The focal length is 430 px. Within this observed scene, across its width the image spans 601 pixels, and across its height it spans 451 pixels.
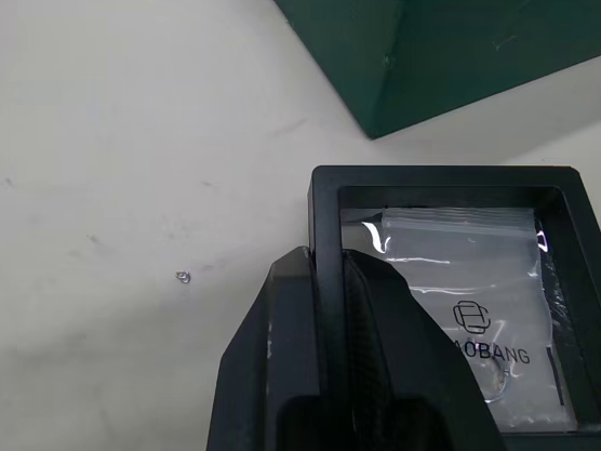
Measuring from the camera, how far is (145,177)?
0.13m

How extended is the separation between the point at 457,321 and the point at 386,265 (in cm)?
2.6

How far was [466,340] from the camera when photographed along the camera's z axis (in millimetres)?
94

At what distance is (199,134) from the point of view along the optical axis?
5.43 inches

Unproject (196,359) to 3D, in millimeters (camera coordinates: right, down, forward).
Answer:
(-26, 34, 106)

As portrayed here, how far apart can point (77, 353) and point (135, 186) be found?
0.05m

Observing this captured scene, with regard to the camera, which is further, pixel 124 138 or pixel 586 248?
pixel 124 138

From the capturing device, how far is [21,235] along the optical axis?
120 mm

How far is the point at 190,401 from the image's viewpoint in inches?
3.99

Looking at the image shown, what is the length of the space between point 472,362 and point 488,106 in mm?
94

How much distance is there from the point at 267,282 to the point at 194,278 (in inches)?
1.64

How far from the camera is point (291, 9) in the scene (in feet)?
0.52

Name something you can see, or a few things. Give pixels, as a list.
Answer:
- clear printed plastic bag (468, 280)

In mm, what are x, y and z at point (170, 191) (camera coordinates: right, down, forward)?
(-40, -10, 127)

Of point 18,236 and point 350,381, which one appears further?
point 18,236

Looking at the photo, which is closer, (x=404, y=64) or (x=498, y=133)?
(x=404, y=64)

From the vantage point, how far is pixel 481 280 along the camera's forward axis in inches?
3.92

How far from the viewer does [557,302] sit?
0.10 metres
